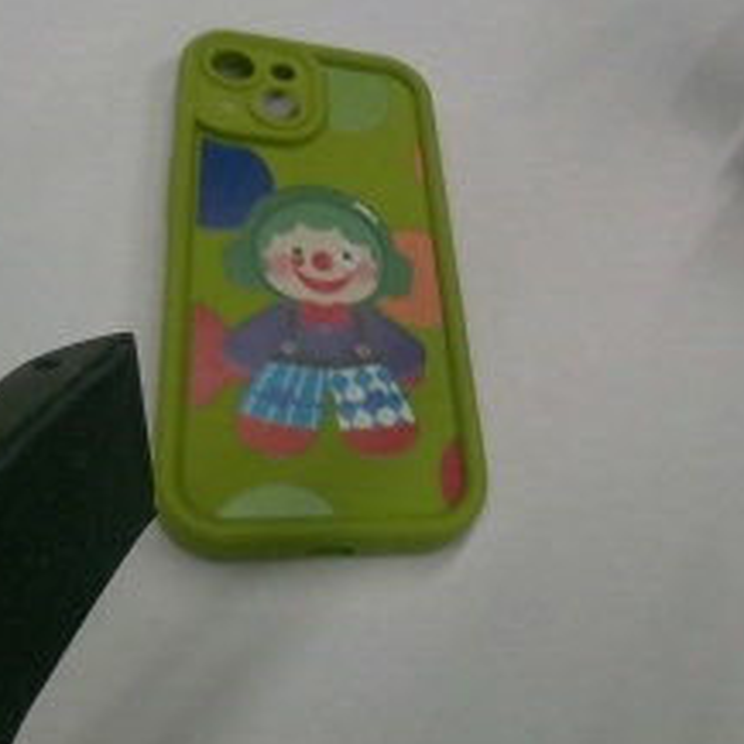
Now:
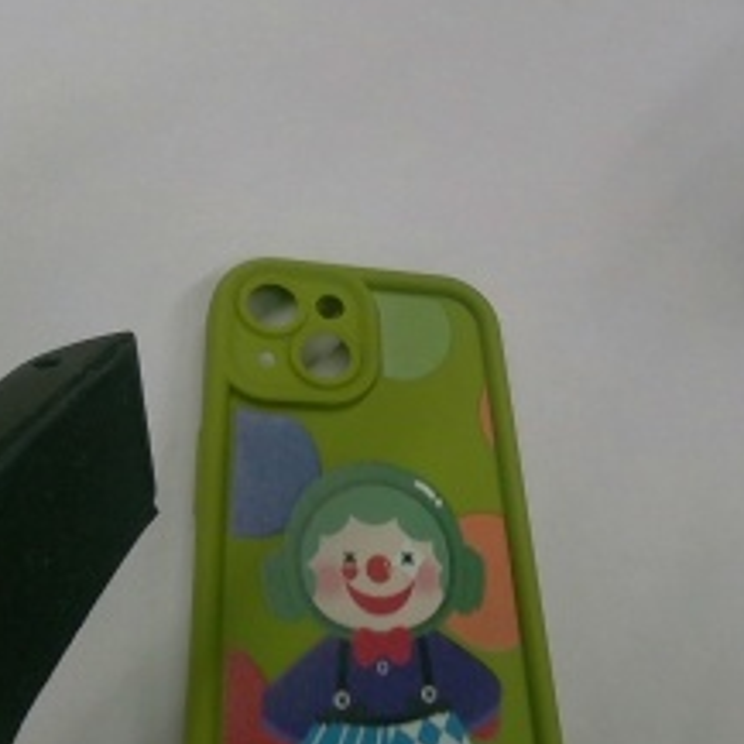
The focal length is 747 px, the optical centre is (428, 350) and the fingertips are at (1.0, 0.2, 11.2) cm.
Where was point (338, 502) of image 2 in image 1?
[288, 211]
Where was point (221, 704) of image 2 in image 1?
[188, 338]
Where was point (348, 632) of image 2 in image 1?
[294, 302]
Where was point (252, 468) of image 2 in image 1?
[214, 181]
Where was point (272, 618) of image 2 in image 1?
[231, 286]
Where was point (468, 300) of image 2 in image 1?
[404, 77]
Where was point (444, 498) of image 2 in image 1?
[379, 217]
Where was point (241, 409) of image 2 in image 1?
[206, 139]
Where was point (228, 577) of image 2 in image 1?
[194, 255]
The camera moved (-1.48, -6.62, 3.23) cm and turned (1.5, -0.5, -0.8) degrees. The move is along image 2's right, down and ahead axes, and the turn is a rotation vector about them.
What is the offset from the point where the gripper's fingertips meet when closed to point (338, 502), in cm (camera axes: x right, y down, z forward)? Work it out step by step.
Match in image 1: (288, 211)
Lens distortion: small
With the camera's turn undone = (288, 211) rotated by (-1.5, 0.5, 0.8) degrees = (297, 229)
Disparity in y = 229 - 502 = -273 px
Pixels from centre = 229 - 350 = -121 px
Depth = (focal length * move down - pixels from centre * move ahead) / disparity = (747 * (-6.62) - (-121) * 3.23) / (-273) = (-4945.14 - (-390.83)) / (-273) = -4554.31 / (-273) = 16.7 cm
Right of the camera = (x - centre x) * depth / focal length = (338 - 428) * 16.7 / 747 = -2.0 cm
Down from the camera = (y - centre y) * depth / focal length = (502 - 350) * 16.7 / 747 = 3.4 cm
Offset = (right, down, depth) - fingertips = (-2.0, 3.4, 16.7) - (1.0, 0.2, 11.2) = (-3.0, 3.2, 5.5) cm
Between the fingers? no
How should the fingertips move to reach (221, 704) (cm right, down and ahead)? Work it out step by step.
Match in image 1: (188, 338)
Lens distortion: small
With the camera's turn undone = (188, 338) rotated by (-1.5, 0.5, 0.8) degrees = (195, 354)
Disparity in y = 354 - 704 = -350 px
Pixels from centre = 354 - 350 = 4 px
Depth = (focal length * move down - pixels from centre * move ahead) / disparity = (747 * (-6.62) - 4 * 3.23) / (-350) = (-4945.14 - 12.92) / (-350) = -4958.06 / (-350) = 14.2 cm
Right of the camera = (x - centre x) * depth / focal length = (221 - 428) * 14.2 / 747 = -3.9 cm
Down from the camera = (y - centre y) * depth / focal length = (704 - 350) * 14.2 / 747 = 6.7 cm
Offset = (right, down, depth) - fingertips = (-3.9, 6.7, 14.2) - (1.0, 0.2, 11.2) = (-4.9, 6.5, 3.0) cm
Between the fingers? no
